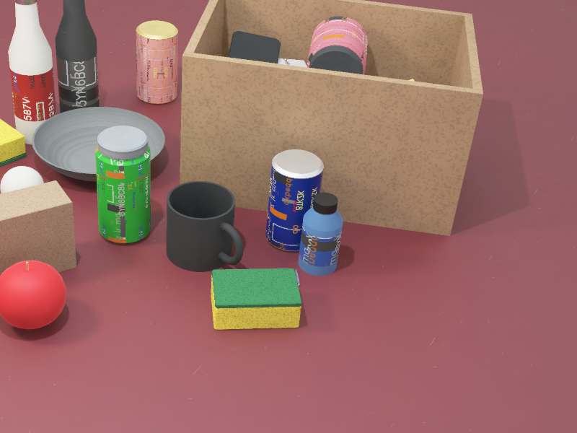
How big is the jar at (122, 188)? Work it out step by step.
Physical span: about 15.2 cm
Endpoints: (122, 125), (122, 243)
Apparent span = 243 - 125 = 118 px
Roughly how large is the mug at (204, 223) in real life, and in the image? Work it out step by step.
Physical span: about 11.7 cm
Endpoints: (204, 181), (204, 271)
Apparent span = 271 - 181 = 90 px
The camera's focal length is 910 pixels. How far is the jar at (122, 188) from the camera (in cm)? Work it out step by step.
Depth = focal length * physical span / apparent span = 910 * 15.2 / 118 = 117.2 cm
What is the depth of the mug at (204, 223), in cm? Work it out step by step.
Depth = focal length * physical span / apparent span = 910 * 11.7 / 90 = 118.3 cm
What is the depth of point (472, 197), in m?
1.341
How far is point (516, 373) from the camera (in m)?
1.045
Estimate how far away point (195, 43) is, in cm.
117.8
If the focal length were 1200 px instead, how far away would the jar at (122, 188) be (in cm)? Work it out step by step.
Depth = focal length * physical span / apparent span = 1200 * 15.2 / 118 = 154.6 cm
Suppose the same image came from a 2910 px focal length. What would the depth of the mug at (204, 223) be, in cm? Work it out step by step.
Depth = focal length * physical span / apparent span = 2910 * 11.7 / 90 = 378.3 cm
